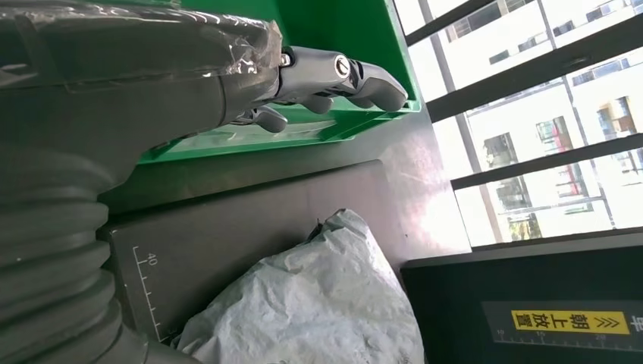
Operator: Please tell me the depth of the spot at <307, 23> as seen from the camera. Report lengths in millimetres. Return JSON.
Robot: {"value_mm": 409}
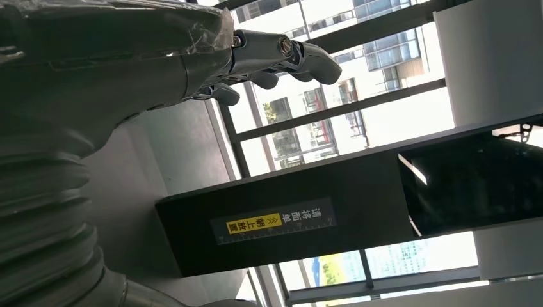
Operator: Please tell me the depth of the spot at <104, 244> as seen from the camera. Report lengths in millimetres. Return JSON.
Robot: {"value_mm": 338}
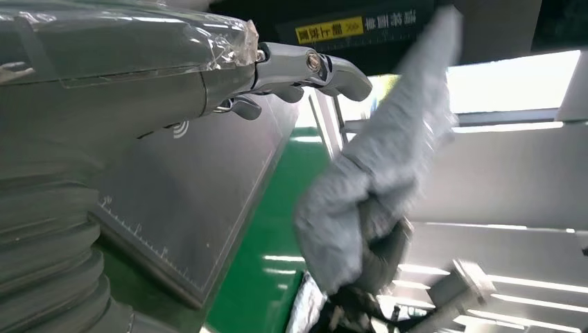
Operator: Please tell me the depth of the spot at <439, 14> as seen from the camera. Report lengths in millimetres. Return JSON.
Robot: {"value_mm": 302}
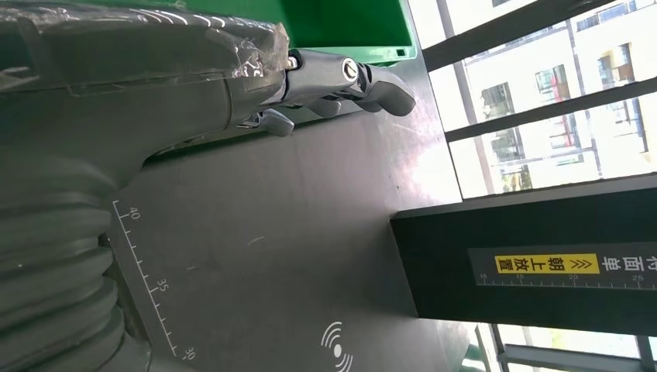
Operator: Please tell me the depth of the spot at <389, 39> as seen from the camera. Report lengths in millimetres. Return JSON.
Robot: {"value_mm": 371}
